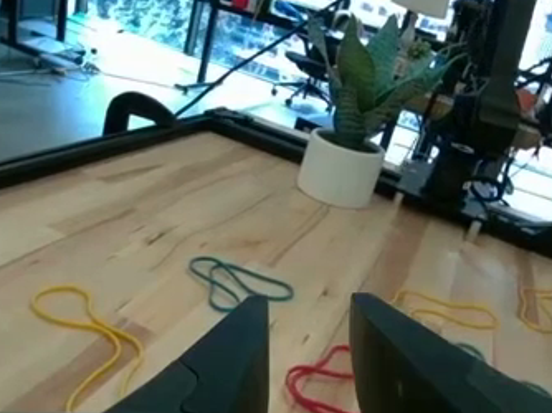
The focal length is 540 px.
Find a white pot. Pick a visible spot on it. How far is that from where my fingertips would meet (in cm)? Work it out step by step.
Where the fingertips would meet: at (316, 319), depth ≈ 11.0 cm
White pot: at (337, 169), depth ≈ 65.4 cm
Ahead = object depth - fingertip depth = 65.4 - 11.0 = 54.4 cm
Right of the fingertips ≈ 7.7 cm
Down from the fingertips ≈ -8.8 cm
Straight-line distance = √(ahead² + right² + down²) = √(54.4² + 7.7² + (-8.8)²) = 55.6 cm
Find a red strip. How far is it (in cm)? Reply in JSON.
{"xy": [301, 370], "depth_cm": 36.6}
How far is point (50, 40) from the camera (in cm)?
416.1
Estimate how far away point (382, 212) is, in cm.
69.5
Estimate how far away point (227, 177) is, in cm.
66.7
